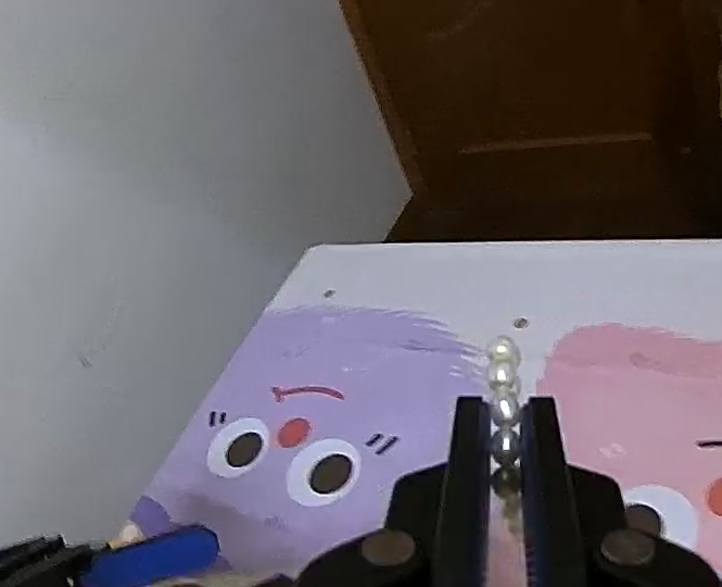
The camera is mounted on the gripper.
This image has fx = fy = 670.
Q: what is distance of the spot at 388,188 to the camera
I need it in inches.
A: about 74.3 in
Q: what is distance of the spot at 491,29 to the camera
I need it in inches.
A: about 60.5 in
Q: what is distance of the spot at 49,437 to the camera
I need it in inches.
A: about 39.1 in
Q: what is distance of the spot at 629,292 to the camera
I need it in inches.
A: about 22.0 in
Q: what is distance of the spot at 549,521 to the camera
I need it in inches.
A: about 3.4 in
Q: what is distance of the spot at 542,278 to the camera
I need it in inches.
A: about 24.3 in
